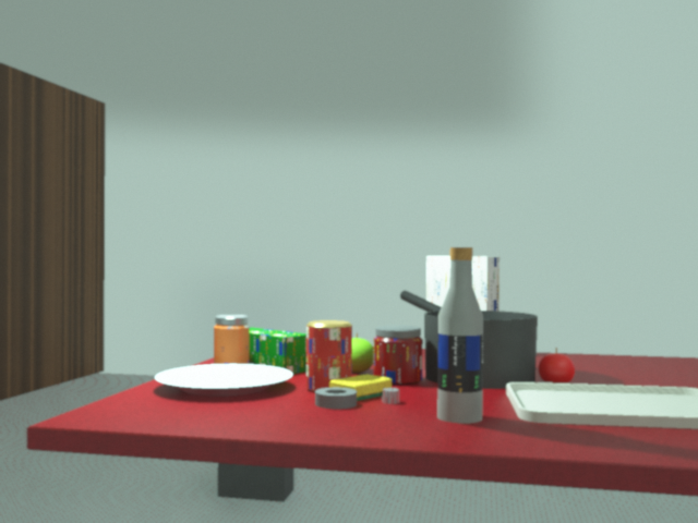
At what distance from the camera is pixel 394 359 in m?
1.149

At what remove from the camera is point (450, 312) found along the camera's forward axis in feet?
2.968

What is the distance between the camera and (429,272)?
5.064 ft

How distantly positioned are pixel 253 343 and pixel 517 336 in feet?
1.599

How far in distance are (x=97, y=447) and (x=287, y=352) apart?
0.452 metres

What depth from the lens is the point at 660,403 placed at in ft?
3.328

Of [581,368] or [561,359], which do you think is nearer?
[561,359]

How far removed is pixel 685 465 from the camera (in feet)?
2.366

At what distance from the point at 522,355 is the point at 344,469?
0.478 meters

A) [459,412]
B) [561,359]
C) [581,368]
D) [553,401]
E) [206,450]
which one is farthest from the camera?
[581,368]

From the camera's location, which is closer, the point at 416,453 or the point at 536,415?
the point at 416,453

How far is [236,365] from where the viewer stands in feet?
4.030

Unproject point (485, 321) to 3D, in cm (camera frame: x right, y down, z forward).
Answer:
(22.6, 10.0, 113.0)

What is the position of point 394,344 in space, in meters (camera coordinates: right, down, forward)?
(0.076, 0.140, 1.149)

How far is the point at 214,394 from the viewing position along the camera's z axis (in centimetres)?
105.4

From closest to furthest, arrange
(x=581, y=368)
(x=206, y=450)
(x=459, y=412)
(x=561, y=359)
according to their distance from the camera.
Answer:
(x=206, y=450) < (x=459, y=412) < (x=561, y=359) < (x=581, y=368)

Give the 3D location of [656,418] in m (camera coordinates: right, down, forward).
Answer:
(0.397, 0.204, 0.885)

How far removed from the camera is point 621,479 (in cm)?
72.7

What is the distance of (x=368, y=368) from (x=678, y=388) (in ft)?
1.710

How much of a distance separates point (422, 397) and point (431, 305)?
1.066 ft

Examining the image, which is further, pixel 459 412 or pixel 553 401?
pixel 553 401

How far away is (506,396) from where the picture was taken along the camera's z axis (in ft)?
3.530

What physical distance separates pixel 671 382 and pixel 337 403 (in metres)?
0.624
